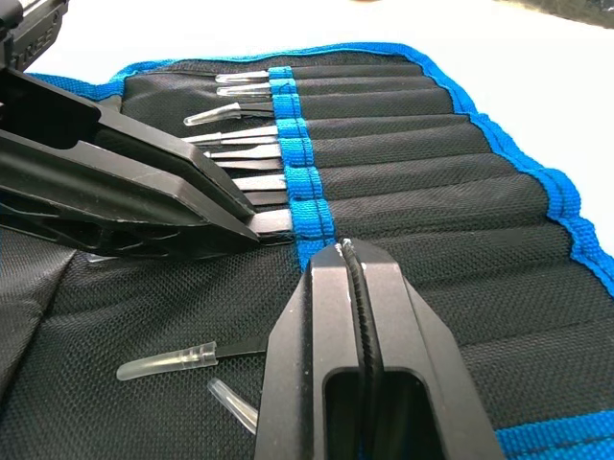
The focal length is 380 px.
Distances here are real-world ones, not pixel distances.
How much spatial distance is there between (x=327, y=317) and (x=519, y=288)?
0.073m

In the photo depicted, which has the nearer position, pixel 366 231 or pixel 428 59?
pixel 366 231

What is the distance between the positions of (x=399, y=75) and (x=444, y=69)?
0.084ft

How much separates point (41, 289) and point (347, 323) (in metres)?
0.101

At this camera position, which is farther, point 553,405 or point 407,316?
point 553,405

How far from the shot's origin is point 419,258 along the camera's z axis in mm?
114

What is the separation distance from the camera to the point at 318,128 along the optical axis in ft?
0.546

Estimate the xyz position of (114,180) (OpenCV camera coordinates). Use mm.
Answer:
(-47, -12, 91)

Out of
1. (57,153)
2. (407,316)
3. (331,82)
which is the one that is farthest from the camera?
(331,82)

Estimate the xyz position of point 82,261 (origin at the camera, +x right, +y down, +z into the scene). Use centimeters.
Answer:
(-7.2, 1.0, 12.1)

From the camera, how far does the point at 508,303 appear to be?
106 mm

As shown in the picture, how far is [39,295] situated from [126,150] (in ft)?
0.169

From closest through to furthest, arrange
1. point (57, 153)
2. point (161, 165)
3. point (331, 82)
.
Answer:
point (57, 153)
point (161, 165)
point (331, 82)

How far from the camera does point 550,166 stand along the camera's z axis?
14.2 centimetres

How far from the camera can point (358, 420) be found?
0.061 meters

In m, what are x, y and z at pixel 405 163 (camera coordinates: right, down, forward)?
(0.039, -0.026, 0.149)

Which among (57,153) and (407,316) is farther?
(57,153)

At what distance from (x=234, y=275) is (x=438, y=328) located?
0.219 ft

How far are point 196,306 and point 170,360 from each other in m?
0.016

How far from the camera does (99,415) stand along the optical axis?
93 millimetres

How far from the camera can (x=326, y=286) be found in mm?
71

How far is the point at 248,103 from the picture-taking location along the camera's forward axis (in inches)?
7.19

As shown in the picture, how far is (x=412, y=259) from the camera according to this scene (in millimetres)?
113
